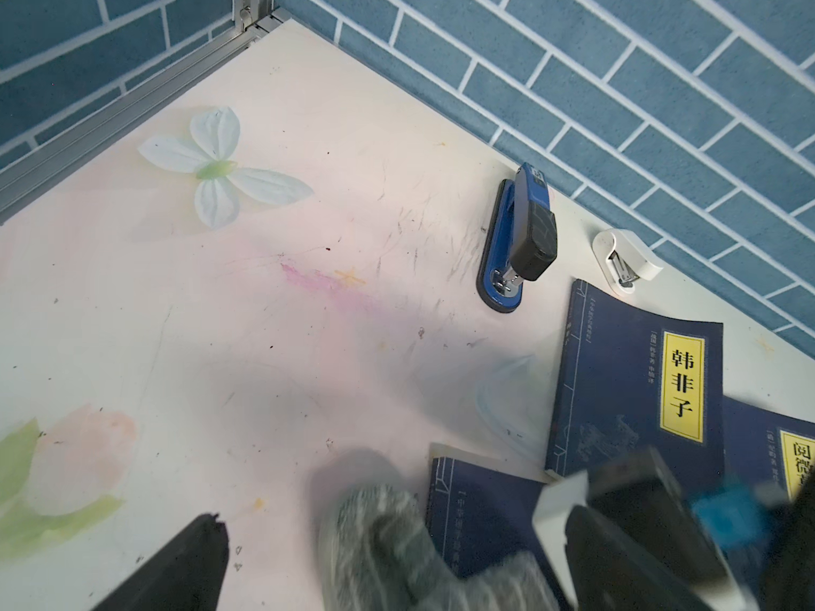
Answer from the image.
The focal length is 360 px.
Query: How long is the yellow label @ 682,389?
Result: 0.084 meters
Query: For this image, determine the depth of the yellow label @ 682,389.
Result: 0.295 meters
